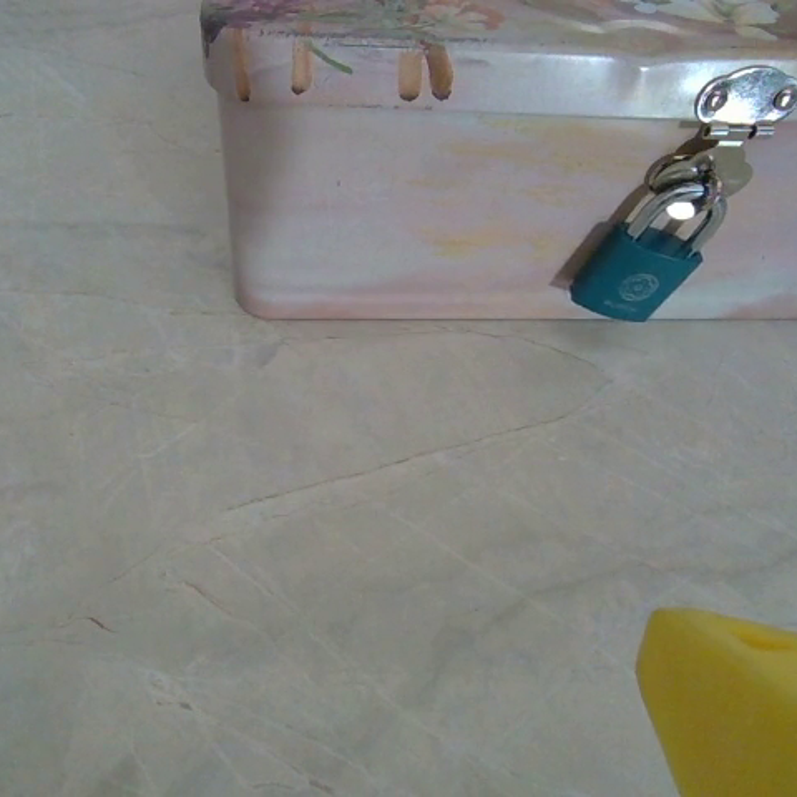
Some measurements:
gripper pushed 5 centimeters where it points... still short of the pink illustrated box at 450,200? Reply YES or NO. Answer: YES
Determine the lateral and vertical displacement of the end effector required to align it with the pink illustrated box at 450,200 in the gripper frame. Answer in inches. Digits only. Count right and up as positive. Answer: (1.5, 1.8)
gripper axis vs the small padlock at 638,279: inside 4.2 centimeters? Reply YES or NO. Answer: NO
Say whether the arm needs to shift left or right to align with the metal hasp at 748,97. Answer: right
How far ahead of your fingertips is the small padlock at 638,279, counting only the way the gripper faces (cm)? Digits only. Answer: 10.8
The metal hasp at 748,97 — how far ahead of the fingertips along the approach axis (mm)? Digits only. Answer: 92
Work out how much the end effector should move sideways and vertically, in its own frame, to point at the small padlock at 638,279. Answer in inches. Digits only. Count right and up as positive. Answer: (3.6, 0.9)
